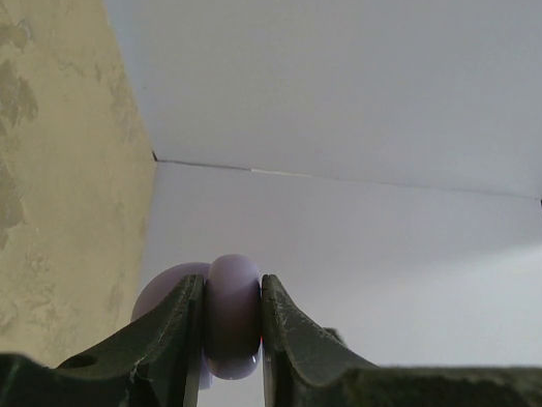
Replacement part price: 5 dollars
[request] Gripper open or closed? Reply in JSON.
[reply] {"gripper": "closed"}
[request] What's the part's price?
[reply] 5 dollars
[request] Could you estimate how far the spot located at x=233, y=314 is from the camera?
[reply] 0.132 m
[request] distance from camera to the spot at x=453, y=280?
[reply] 0.906 m
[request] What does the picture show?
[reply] A wrist-camera view shows dark gripper fingers around a smooth greyish-purple object, with plain pale surfaces and a patchy yellowish-beige surface behind.
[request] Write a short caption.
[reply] A dark gripper with a rounded greyish-purple object between its fingers.
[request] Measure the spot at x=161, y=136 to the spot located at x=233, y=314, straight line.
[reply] 0.709 m
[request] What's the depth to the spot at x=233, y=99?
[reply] 0.671 m
